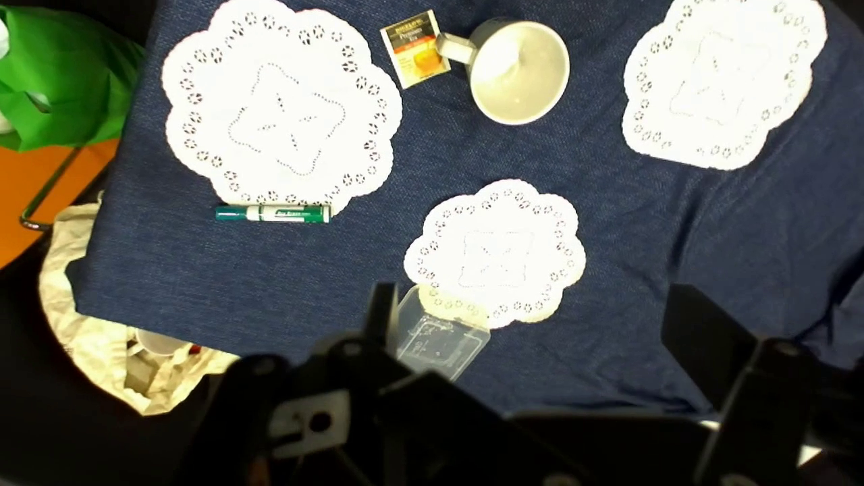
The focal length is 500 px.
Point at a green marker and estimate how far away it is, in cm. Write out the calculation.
Pixel: (229, 213)
Edges: (215, 213), (331, 213)
Size in pixels = 331 - 215 = 116 px
True size ~ 13.2 cm
Depth = focal length * true size / size in pixels = 500 * 13.2 / 116 = 56.9 cm
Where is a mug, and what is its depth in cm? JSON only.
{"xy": [514, 56], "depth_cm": 52.0}
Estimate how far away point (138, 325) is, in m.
0.657
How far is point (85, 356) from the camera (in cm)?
80.2
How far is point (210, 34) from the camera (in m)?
0.478
